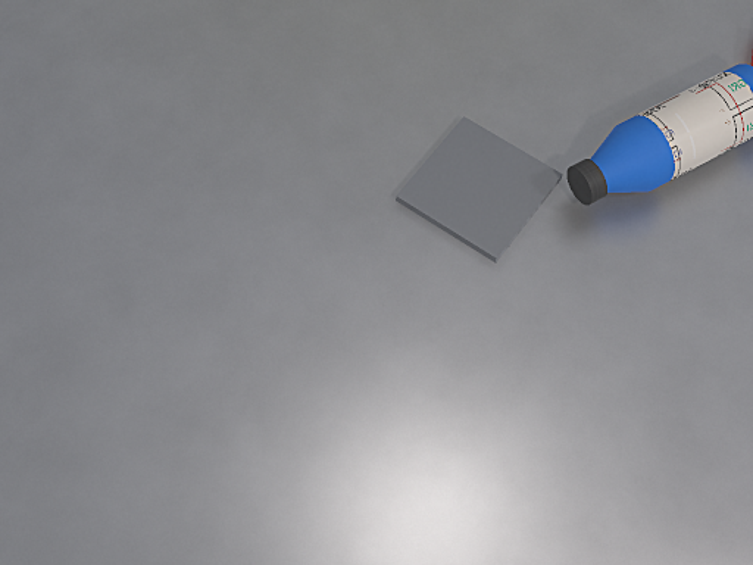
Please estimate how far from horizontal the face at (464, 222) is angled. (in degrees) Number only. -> 0
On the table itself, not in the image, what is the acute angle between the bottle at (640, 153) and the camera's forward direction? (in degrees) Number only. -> 60
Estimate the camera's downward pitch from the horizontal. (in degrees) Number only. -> 62
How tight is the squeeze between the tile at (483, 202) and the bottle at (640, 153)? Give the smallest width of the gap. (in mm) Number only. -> 13
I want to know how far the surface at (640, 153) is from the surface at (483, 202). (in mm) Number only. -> 114
